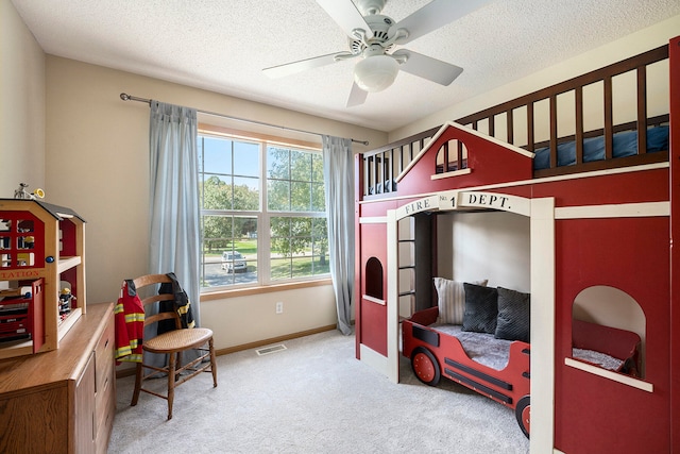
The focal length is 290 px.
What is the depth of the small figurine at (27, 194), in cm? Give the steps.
Opposite edges: (14, 190), (45, 193)
Actual span ≈ 16.8 cm
Span in pixels = √((45 - 14)² + (193 - 190)²) = 31 px
Depth = focal length · actual span / span in pixels = 290 · 16.8 / 31 = 157.2 cm
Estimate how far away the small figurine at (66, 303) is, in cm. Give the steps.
Opposite edges: (62, 287), (62, 320)
Actual span ≈ 18.8 cm
Span in pixels = 320 - 287 = 33 px
Depth = focal length · actual span / span in pixels = 290 · 18.8 / 33 = 165.2 cm
